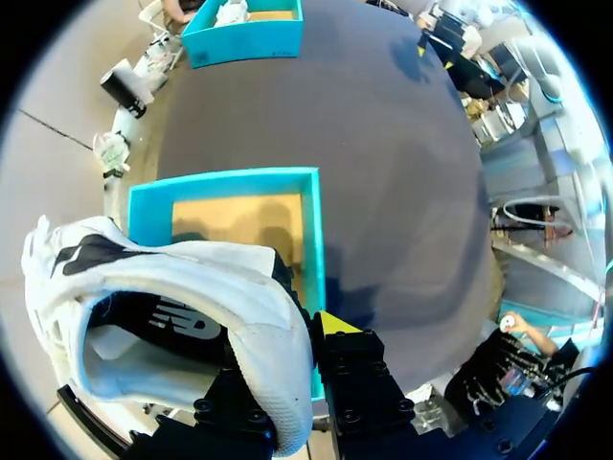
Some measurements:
The distance separating the surface at (150, 145) and the surface at (237, 207) is roughly 0.299 meters.
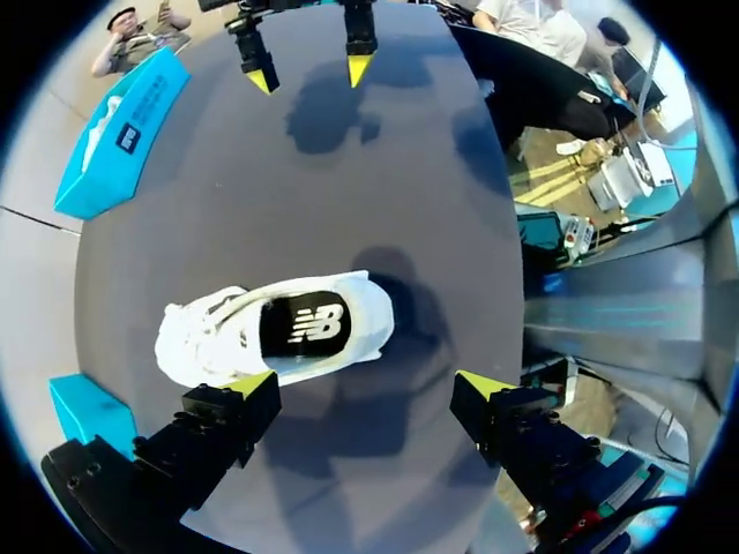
The distance separating the surface at (268, 373) and the surface at (312, 281) is roughly 0.096 meters.
